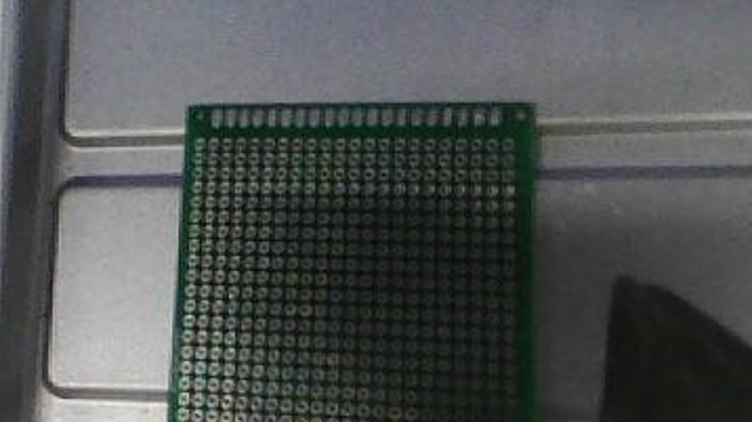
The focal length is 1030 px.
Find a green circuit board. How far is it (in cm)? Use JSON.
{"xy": [349, 349], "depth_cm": 17.3}
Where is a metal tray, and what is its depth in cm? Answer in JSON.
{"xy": [32, 246], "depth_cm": 19.1}
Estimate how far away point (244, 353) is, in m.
0.177
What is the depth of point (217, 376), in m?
0.178
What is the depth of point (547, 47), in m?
0.177
